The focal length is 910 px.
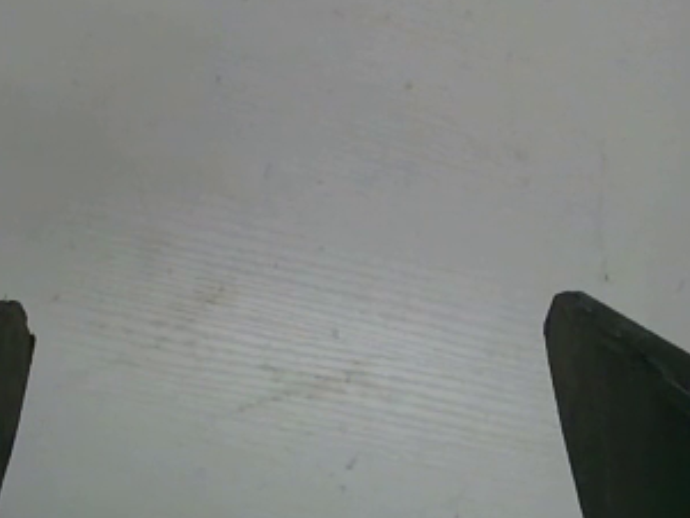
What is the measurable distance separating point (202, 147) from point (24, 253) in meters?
0.09

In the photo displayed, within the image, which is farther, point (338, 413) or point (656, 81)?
point (656, 81)

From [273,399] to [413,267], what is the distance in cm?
8.3

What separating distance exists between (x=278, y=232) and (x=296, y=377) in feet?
0.20

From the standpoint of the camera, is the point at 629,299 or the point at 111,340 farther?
the point at 629,299

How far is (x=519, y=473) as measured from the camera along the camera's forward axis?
1.251 ft

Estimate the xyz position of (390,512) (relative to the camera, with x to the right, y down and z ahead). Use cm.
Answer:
(1.8, 10.0, 36.5)

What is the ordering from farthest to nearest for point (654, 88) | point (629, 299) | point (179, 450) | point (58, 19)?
point (654, 88)
point (629, 299)
point (58, 19)
point (179, 450)

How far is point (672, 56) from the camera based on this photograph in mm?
452

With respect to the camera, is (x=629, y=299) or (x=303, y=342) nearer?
(x=303, y=342)

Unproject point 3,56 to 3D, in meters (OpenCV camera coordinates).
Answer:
(-0.143, -0.085, 0.370)

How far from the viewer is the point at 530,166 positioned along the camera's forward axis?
41.7cm

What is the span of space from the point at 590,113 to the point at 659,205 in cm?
5.4

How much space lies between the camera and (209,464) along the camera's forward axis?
352 mm

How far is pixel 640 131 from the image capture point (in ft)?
1.43

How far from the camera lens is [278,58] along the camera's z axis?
1.312ft

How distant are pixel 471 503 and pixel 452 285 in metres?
0.09

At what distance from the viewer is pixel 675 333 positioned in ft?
1.36

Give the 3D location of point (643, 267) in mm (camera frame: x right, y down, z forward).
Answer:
(136, 3, 419)

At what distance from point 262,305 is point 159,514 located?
3.51 inches

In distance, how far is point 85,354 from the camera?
0.35m

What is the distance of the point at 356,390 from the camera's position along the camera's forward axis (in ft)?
1.22

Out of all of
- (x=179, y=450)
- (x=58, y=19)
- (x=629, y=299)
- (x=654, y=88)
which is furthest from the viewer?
(x=654, y=88)
